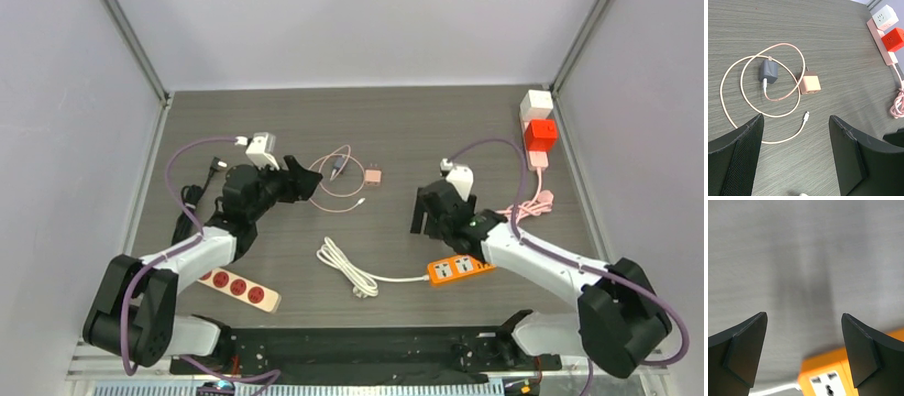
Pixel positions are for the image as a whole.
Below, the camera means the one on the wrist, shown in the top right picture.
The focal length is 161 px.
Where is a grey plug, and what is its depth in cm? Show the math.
Position in the image: (768, 72)
Endpoints: (768, 60), (768, 83)
Span in the image = 83 - 60 = 23 px
Real span ~ 4.2 cm
Depth = focal length * real span / span in the image = 161 * 4.2 / 23 = 29.4 cm
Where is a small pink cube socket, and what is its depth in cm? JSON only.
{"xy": [810, 82], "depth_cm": 33.5}
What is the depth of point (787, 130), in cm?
29.6
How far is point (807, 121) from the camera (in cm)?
32.7
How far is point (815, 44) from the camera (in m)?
0.43
